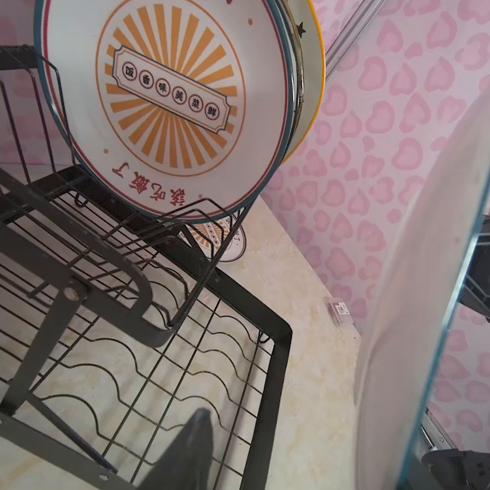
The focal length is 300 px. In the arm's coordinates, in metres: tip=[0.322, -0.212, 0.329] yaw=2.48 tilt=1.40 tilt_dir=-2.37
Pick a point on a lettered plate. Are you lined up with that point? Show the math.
Lettered plate: at (174, 62)
Where the gripper would land, going straight down: (283, 427)
Offset right in the image: about -0.102 m
Offset up in the image: about 0.227 m
Image right, in the arm's axes = (cos(yaw), sin(yaw)) = (cos(2.48), sin(2.48)) = (-0.789, 0.614)
Image up, in the arm's axes = (-sin(yaw), cos(yaw)) = (-0.614, -0.789)
Move = offset right * image right + offset up * image up = -0.102 * (-0.789, 0.614) + 0.227 * (-0.614, -0.789) = (-0.059, -0.242) m
Target = tip + move = (0.322, -0.212) + (-0.059, -0.242) = (0.263, -0.454) m
Length of the move = sqrt((-0.059)^2 + (-0.242)^2) = 0.249 m
Lined up (within 0.02 m)? 0.249 >= 0.02, so no
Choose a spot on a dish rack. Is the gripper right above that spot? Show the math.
Dish rack: at (61, 318)
Where the gripper would land, going straight down: (283, 427)
Offset right in the image: about -0.076 m
Offset up in the image: about 0.069 m
Image right, in the arm's axes = (cos(yaw), sin(yaw)) = (cos(2.48), sin(2.48)) = (-0.789, 0.614)
Image up, in the arm's axes = (-sin(yaw), cos(yaw)) = (-0.614, -0.789)
Move = offset right * image right + offset up * image up = -0.076 * (-0.789, 0.614) + 0.069 * (-0.614, -0.789) = (0.018, -0.101) m
Target = tip + move = (0.322, -0.212) + (0.018, -0.101) = (0.340, -0.313) m
Length of the move = sqrt(0.018^2 + (-0.101)^2) = 0.103 m
Lined up (within 0.02 m)? 0.103 >= 0.02, so no
